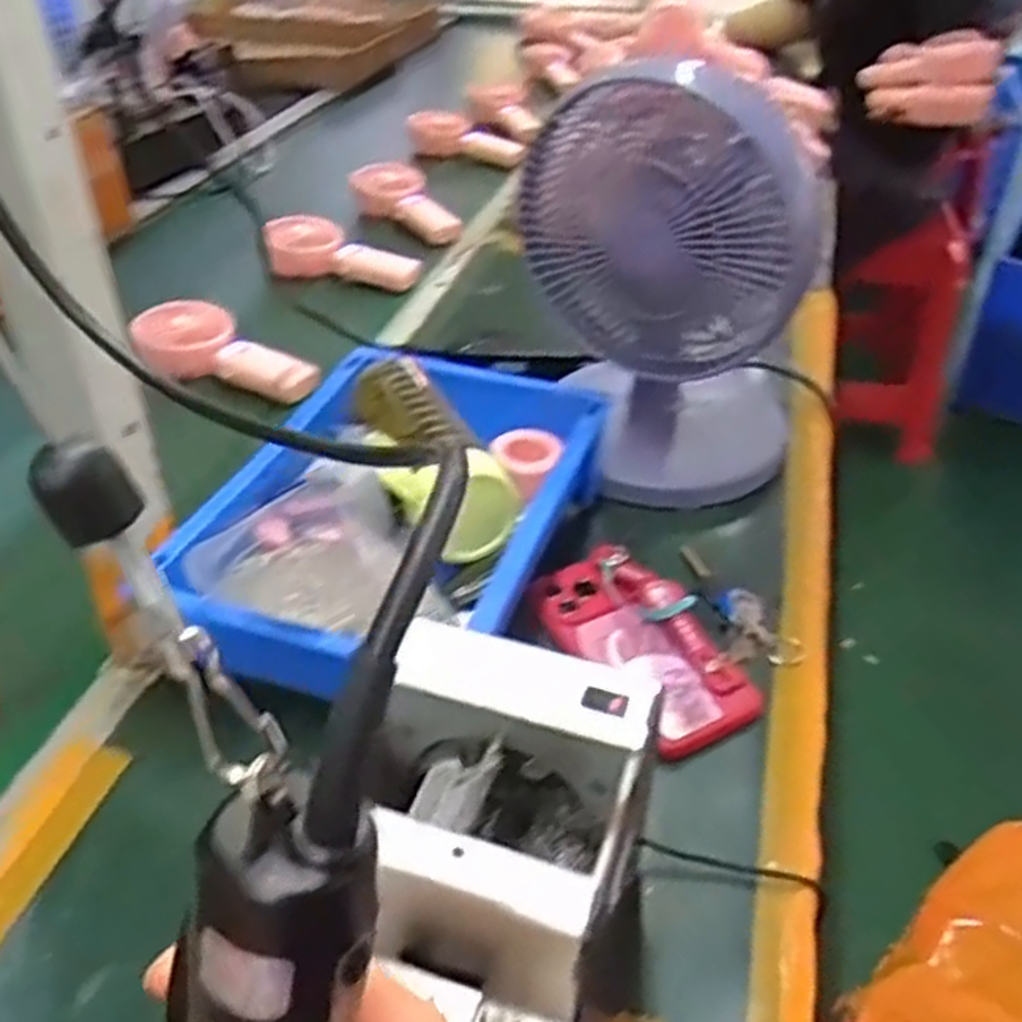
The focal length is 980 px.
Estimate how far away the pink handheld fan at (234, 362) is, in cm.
90.0
